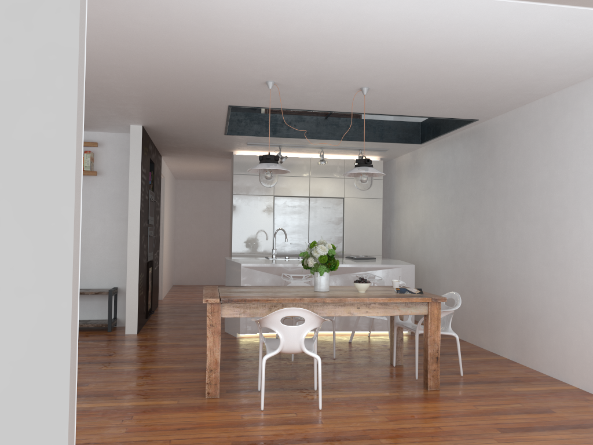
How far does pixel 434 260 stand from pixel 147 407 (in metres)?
4.49

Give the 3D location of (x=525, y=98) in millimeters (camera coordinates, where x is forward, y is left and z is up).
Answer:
(4760, -2123, 1146)

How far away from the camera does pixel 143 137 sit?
627 centimetres

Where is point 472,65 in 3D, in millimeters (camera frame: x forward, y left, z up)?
(3877, -1331, 1182)

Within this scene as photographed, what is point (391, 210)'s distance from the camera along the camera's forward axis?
8610 millimetres

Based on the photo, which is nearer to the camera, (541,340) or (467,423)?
(467,423)

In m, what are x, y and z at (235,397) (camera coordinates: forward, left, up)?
(3.79, 0.45, -1.29)

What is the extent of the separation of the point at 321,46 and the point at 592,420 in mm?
3111

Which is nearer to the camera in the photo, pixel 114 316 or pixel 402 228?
pixel 114 316

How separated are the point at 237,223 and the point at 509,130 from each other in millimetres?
4174

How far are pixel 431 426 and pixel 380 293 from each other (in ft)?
4.06

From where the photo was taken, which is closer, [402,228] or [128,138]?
[128,138]

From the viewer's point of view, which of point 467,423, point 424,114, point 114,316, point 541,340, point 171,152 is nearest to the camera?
point 467,423

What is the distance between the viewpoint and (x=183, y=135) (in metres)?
6.77

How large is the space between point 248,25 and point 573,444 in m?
3.19

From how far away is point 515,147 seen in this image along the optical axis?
5.12 m

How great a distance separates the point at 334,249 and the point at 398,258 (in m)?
4.10

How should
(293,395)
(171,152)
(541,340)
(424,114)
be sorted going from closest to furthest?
(293,395), (541,340), (424,114), (171,152)

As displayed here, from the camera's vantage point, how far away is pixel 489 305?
18.2ft

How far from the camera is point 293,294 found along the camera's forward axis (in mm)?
4097

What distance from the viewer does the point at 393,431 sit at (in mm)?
3185

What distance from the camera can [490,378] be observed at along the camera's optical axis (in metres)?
4.43

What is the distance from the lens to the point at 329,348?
5.52 meters
